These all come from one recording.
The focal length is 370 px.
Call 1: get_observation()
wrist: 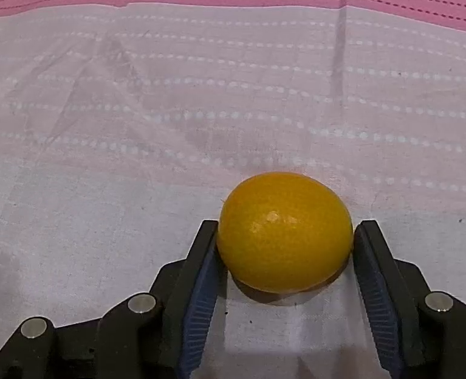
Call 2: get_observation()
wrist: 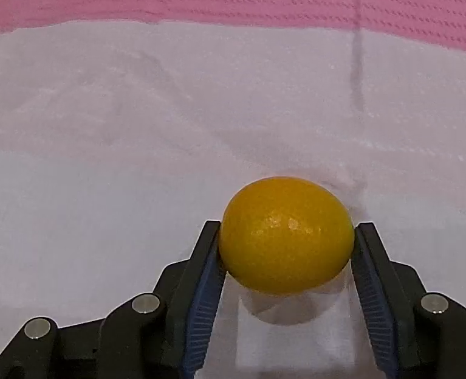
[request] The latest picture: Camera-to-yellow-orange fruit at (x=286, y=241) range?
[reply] 101 millimetres
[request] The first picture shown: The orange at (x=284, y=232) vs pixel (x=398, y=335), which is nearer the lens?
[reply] Pixel (x=398, y=335)
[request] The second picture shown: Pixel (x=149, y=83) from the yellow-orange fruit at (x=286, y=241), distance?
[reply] 154 millimetres
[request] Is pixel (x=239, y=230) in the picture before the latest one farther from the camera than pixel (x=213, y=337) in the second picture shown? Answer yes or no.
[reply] No
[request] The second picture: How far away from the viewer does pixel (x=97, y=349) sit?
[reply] 76 millimetres
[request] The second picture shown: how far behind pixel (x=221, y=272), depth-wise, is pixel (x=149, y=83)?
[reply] 102 millimetres
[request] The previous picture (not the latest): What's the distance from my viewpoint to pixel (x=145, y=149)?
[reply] 157 millimetres
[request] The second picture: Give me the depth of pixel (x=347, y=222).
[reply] 109 millimetres
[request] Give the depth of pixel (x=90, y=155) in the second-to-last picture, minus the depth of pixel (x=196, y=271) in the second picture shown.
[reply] 62 millimetres
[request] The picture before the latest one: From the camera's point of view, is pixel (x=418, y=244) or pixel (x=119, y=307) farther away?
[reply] Pixel (x=418, y=244)
